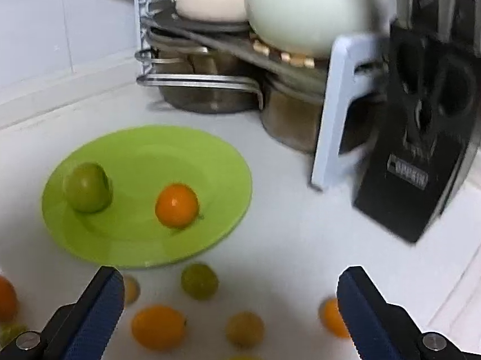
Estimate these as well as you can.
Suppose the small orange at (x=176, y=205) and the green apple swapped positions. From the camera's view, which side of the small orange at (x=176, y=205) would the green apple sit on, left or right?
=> right
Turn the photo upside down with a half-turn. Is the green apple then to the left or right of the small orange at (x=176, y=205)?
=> right
